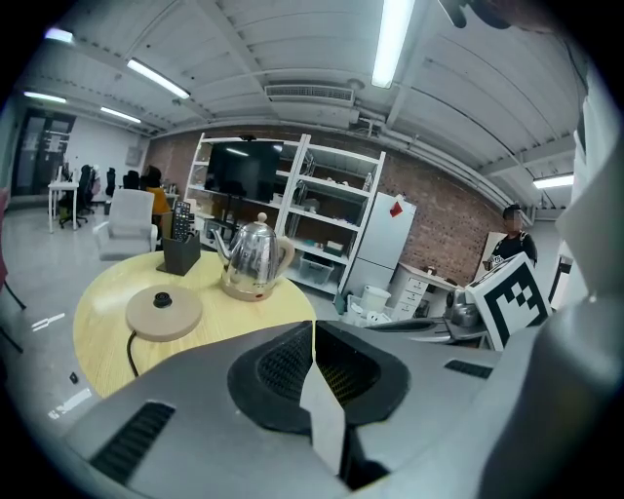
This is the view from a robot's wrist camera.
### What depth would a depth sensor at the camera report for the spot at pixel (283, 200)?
1.78 metres

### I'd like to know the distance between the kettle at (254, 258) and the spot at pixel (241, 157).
1.86 metres

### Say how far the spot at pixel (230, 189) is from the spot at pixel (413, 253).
2.94 metres

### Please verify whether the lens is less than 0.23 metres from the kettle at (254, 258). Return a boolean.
false

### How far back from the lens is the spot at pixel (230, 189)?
1.70 metres

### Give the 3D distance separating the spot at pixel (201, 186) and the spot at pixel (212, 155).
0.56 metres

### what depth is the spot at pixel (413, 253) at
2.21 metres

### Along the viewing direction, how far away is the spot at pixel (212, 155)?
1.69 metres

